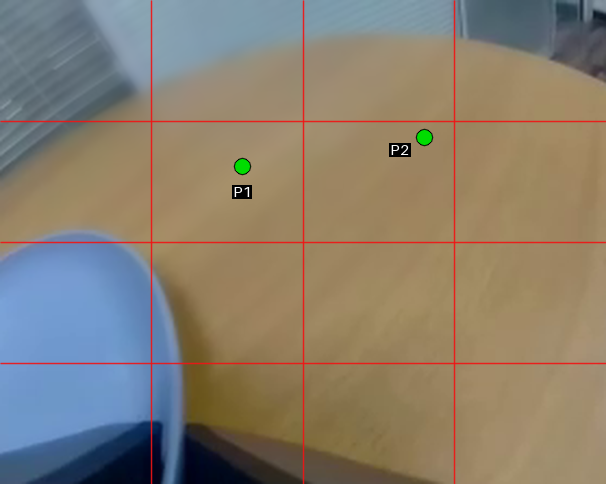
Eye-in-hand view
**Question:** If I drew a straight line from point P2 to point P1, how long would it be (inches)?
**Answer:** 4.3

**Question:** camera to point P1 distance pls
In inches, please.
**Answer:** 8.4

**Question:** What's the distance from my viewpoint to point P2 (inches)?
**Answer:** 7.5

